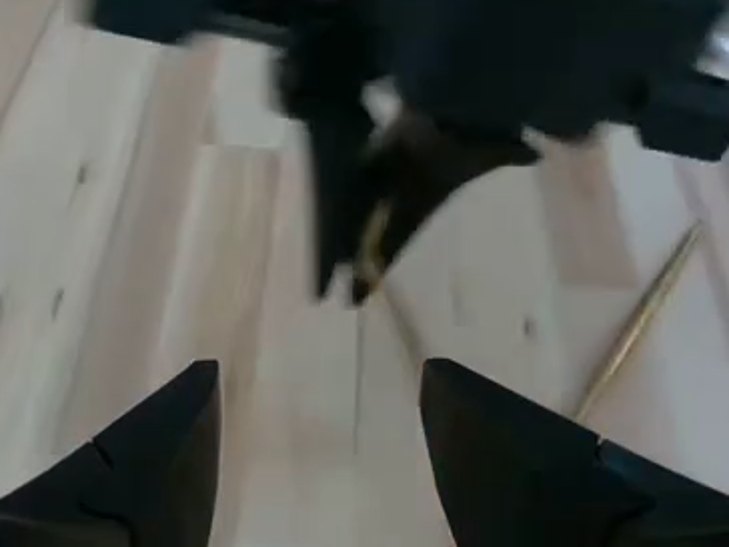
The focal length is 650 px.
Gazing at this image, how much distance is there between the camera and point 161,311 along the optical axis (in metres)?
0.284

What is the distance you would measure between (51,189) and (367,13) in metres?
0.219

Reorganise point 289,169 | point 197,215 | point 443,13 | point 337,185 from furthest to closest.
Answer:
1. point 289,169
2. point 197,215
3. point 337,185
4. point 443,13

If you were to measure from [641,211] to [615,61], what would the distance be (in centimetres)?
23.8

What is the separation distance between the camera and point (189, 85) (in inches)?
14.39

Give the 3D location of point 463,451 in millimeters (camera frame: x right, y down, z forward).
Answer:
(13, 25, 92)

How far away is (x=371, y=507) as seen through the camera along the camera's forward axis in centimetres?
25.1

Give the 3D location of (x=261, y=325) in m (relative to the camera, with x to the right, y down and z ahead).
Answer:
(-0.047, 0.023, 0.287)

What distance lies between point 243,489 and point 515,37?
18.9cm

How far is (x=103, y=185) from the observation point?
31.8 cm

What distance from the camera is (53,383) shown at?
0.845 ft

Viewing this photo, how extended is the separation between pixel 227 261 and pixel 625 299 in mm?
187

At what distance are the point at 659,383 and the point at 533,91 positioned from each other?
0.202m

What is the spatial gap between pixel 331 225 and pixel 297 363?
96mm

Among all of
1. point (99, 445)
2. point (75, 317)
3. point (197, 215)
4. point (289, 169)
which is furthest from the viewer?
point (289, 169)

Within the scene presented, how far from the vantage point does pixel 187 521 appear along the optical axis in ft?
0.251

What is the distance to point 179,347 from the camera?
0.903ft

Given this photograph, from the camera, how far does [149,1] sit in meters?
0.150

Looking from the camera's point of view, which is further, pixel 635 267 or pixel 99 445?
pixel 635 267

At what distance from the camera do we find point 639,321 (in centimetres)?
31.7

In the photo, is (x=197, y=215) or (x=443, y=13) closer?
(x=443, y=13)

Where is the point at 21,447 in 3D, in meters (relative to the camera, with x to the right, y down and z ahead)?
(-0.137, 0.070, 0.241)

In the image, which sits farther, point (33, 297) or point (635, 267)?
point (635, 267)
